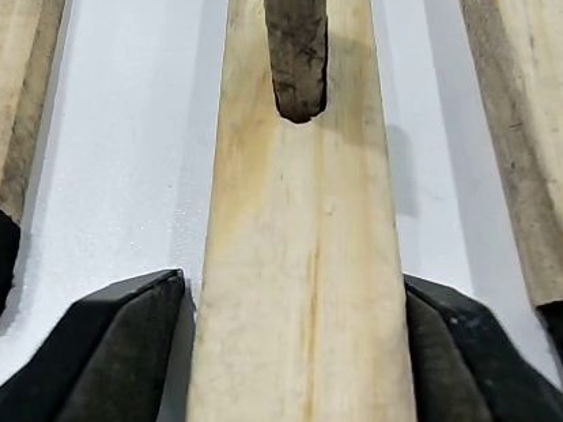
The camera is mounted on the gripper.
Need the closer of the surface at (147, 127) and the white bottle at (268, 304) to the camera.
no white bottle visible
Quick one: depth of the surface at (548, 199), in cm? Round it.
about 9 centimeters
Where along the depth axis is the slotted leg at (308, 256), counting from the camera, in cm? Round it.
about 8 centimeters
